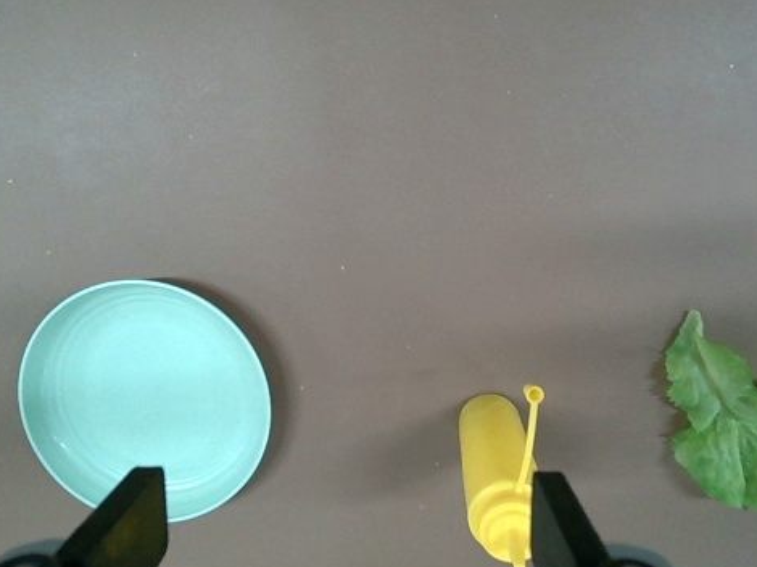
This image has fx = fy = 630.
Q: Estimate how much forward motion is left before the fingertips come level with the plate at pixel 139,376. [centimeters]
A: 32.5 cm
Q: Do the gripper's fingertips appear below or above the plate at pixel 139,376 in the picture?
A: below
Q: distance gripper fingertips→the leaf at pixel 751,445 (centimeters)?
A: 42.4 cm
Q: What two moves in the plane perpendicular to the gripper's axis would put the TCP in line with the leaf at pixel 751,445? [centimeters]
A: 28.4 cm right; 11.7 cm down
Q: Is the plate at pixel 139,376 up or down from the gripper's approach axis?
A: down
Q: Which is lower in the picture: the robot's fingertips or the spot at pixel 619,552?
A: the spot at pixel 619,552
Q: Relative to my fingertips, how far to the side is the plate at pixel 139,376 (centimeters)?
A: 19.0 cm left
